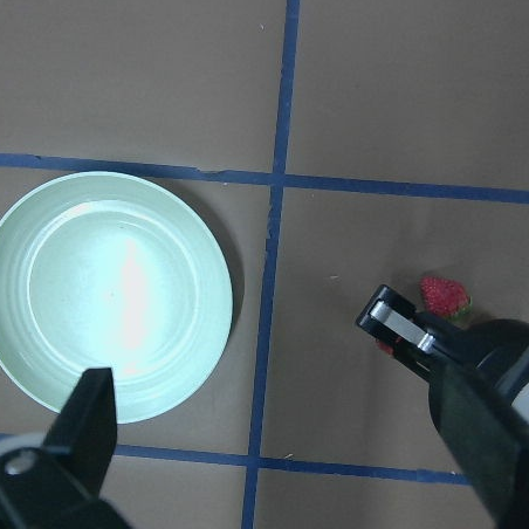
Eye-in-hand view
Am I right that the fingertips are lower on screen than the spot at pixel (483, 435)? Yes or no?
No.
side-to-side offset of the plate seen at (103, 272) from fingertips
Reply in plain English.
Relative to the jaws, the side-to-side position of the plate is 12.4 cm to the left.
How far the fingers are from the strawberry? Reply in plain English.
The gap from the gripper tips to the strawberry is around 28.3 cm.
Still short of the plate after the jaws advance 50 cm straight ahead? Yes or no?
no
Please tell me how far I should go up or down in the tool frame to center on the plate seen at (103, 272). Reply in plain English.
The gripper's vertical error to the plate seen at (103, 272), expressed in its own frame, is 3.8 cm down.
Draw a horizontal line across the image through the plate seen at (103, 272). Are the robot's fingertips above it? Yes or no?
No.
